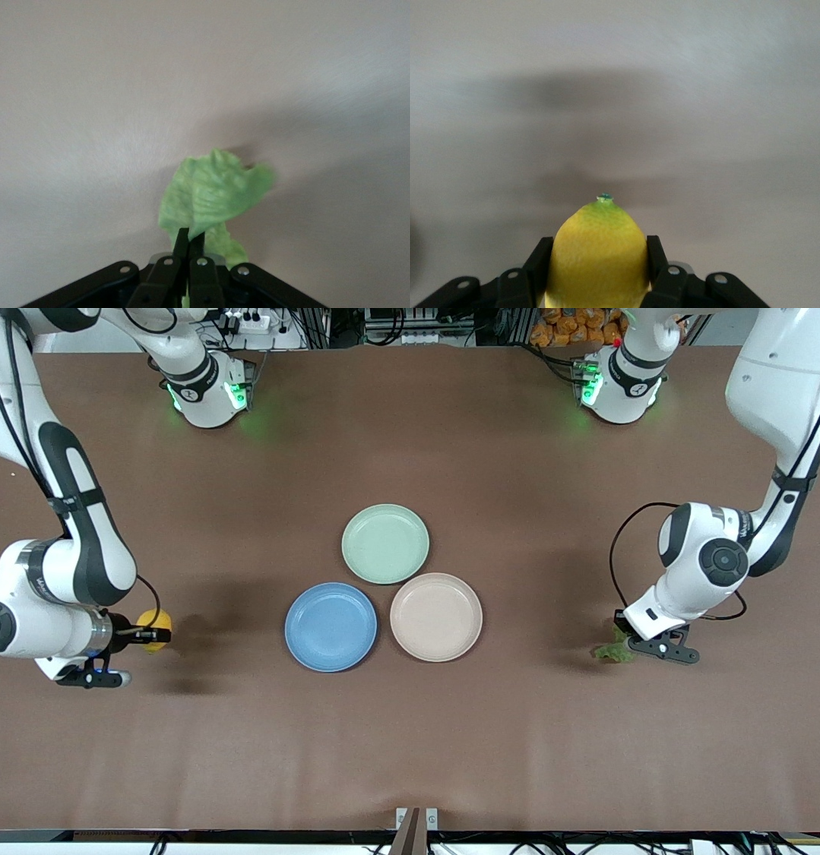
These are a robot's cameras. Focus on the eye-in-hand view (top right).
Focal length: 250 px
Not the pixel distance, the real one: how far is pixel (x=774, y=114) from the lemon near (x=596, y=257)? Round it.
About 19 centimetres
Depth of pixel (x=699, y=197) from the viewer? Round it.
About 24 centimetres
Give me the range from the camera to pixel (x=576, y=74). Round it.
About 21 centimetres
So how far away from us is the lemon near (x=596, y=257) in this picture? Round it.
About 12 centimetres
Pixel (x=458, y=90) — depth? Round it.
About 22 centimetres
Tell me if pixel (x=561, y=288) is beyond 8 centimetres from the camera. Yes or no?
Yes
